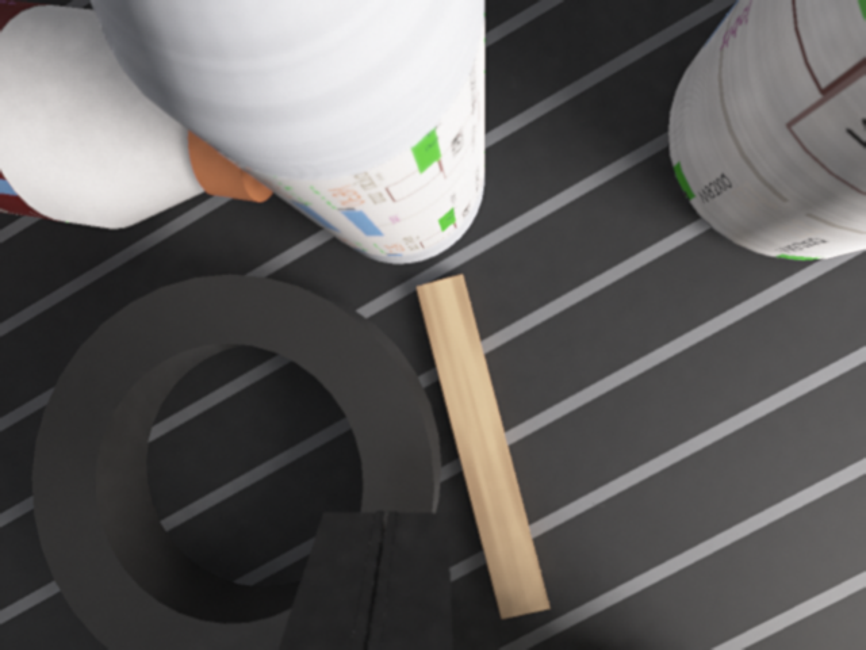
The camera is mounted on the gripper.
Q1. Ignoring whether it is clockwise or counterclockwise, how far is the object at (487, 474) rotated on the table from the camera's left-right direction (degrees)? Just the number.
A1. 76

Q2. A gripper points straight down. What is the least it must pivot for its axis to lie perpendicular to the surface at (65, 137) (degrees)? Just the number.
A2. 37

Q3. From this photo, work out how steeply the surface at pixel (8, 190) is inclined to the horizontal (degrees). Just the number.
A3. 59

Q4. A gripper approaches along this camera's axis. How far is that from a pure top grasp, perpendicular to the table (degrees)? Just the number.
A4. 5

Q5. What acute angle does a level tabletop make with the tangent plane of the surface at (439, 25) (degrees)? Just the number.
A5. 67

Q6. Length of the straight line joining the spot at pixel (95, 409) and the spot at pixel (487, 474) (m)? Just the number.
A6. 0.11

